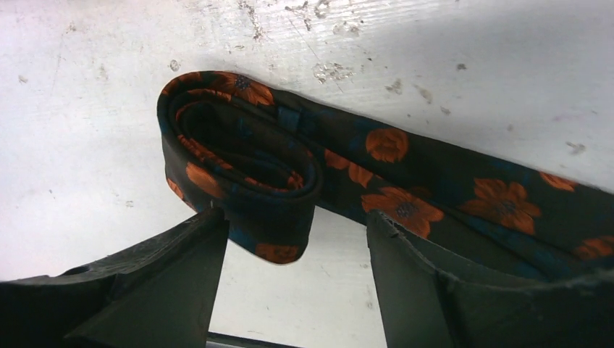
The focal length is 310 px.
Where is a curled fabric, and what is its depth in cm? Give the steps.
Position in the image: (271, 155)
Edges: (162, 138), (584, 273)
Size in the image = √((584 − 162)² + (273 − 138)²) = 443 px
True size ≈ 23.5 cm
Depth = focal length × true size / size in the image = 310 × 23.5 / 443 = 16.4 cm
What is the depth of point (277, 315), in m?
0.265
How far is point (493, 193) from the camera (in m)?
0.171
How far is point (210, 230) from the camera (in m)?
0.124
